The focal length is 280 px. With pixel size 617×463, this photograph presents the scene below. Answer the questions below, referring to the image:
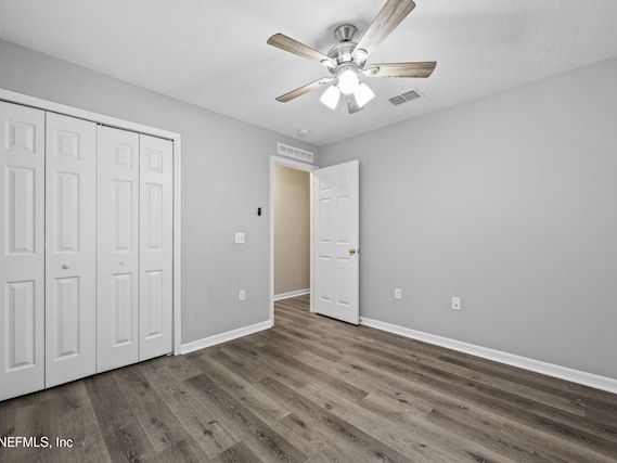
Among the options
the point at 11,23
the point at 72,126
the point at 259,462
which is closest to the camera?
the point at 259,462

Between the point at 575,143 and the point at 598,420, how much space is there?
80.5 inches

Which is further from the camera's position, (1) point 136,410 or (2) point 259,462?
(1) point 136,410

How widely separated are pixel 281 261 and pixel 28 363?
3.63m

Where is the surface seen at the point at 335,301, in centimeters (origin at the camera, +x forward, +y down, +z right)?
(398, 99, 38)

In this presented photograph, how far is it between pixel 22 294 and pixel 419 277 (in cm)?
359

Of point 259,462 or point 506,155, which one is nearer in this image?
point 259,462

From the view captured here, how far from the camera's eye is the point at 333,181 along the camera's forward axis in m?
4.03

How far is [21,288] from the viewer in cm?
200

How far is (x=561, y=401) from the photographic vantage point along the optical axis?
2089mm

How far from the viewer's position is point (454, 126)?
3039 millimetres

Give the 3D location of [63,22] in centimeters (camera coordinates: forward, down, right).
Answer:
(180, -136, -159)

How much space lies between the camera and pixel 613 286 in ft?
7.41

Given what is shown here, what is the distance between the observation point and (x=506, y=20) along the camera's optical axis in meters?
1.84

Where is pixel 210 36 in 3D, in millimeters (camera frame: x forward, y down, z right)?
(1944, -1350, -677)

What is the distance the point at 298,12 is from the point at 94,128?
6.20 ft

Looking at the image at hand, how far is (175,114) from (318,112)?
4.89 feet

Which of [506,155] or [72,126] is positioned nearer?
[72,126]

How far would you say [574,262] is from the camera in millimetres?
2409

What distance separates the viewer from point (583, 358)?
92.7 inches

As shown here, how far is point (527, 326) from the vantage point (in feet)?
8.55

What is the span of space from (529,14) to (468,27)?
1.08 ft

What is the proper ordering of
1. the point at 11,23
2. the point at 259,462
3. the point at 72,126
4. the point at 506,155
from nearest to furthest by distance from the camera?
the point at 259,462, the point at 11,23, the point at 72,126, the point at 506,155
